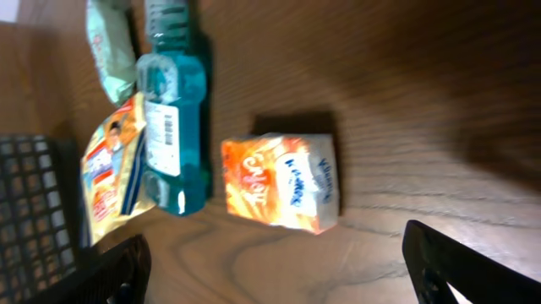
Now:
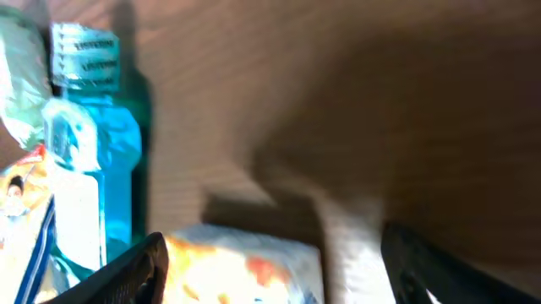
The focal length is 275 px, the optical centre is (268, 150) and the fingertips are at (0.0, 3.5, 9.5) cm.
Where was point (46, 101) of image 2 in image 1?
[135, 61]
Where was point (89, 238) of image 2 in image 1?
[172, 153]
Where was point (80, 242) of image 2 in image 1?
[166, 156]
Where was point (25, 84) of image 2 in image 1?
[119, 52]
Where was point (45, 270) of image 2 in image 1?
[140, 185]
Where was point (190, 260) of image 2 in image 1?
[245, 149]
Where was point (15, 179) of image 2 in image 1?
[114, 123]
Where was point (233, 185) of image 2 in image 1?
[273, 105]
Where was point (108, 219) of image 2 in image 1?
[184, 143]
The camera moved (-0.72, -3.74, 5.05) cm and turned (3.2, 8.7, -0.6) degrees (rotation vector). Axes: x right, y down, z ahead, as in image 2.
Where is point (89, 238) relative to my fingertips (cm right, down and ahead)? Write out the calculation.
In image 1: (172, 153)
Lens distortion: small
Without the rotation = (172, 153) rotated by (-3.2, -8.7, 0.6) degrees = (122, 168)
Shift in y = 168 - 238 = -70 px
Pixels from centre = 168 - 150 = 18 px
Depth = (focal length · move down - pixels from centre · move ahead) / shift = (275 · (-3.74) - 18 · 5.05) / (-70) = (-1028.5 - 90.9) / (-70) = -1119.4 / (-70) = 16.0 cm
Right of the camera = (x - centre x) · depth / focal length = (89 - 268) · 16.0 / 275 = -10.4 cm
Down from the camera = (y - centre y) · depth / focal length = (238 - 150) · 16.0 / 275 = 5.1 cm
From the fingertips = (right, down, depth) - fingertips = (-10.4, 5.1, 16.0) - (0.0, 3.5, 9.5) = (-10.4, 1.6, 6.5) cm
Would the fingertips close on that exact spot? no
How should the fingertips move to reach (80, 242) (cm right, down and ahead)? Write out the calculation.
In image 1: (166, 156)
Lens distortion: small
Without the rotation = (166, 156) rotated by (-3.2, -8.7, 0.6) degrees = (115, 171)
Shift in y = 171 - 242 = -71 px
Pixels from centre = 171 - 150 = 21 px
Depth = (focal length · move down - pixels from centre · move ahead) / shift = (275 · (-3.74) - 21 · 5.05) / (-71) = (-1028.5 - 106.05) / (-71) = -1134.55 / (-71) = 16.0 cm
Right of the camera = (x - centre x) · depth / focal length = (80 - 268) · 16.0 / 275 = -10.9 cm
Down from the camera = (y - centre y) · depth / focal length = (242 - 150) · 16.0 / 275 = 5.4 cm
From the fingertips = (right, down, depth) - fingertips = (-10.9, 5.4, 16.0) - (0.0, 3.5, 9.5) = (-10.9, 1.9, 6.5) cm
Would the fingertips close on that exact spot? no
